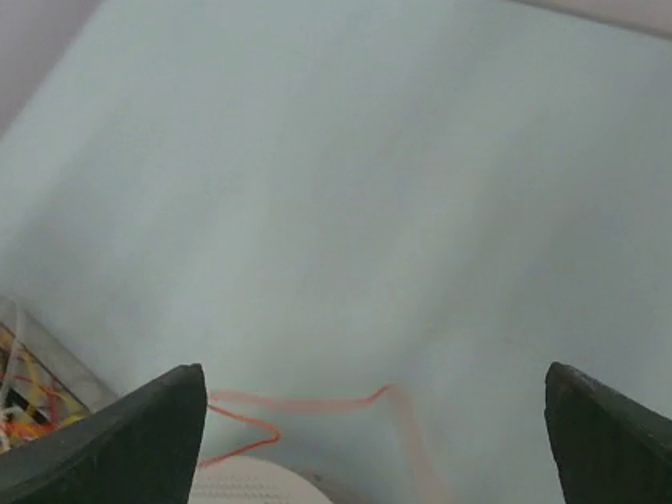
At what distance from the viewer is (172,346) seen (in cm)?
49.1

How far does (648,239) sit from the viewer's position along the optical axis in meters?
0.371

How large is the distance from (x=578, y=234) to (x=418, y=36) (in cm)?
22.0

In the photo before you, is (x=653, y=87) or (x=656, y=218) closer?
(x=656, y=218)

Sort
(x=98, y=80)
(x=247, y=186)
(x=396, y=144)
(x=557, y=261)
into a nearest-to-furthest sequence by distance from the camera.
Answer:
(x=557, y=261)
(x=396, y=144)
(x=247, y=186)
(x=98, y=80)

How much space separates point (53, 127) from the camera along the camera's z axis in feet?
2.195

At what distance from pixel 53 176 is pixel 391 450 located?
445 millimetres

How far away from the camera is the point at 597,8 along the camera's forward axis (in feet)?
1.481

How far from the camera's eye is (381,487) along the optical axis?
37.7cm

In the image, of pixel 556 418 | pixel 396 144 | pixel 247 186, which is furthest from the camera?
pixel 247 186

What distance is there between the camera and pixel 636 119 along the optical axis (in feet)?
1.332

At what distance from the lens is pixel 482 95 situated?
0.464m

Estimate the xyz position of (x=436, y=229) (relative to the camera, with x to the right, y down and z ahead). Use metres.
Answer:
(0.070, -0.015, 0.435)

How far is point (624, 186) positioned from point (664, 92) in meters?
0.073

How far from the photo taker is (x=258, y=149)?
0.536m

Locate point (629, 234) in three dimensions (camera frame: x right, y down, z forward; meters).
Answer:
(0.182, -0.011, 0.377)

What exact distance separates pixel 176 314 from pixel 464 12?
0.329 m

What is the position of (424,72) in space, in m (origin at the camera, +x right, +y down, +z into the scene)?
(0.070, -0.138, 0.495)

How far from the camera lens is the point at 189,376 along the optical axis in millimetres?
139

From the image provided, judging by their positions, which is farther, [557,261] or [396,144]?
[396,144]

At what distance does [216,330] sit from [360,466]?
159mm

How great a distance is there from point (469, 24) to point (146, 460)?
0.462 m

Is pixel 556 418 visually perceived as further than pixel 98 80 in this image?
No
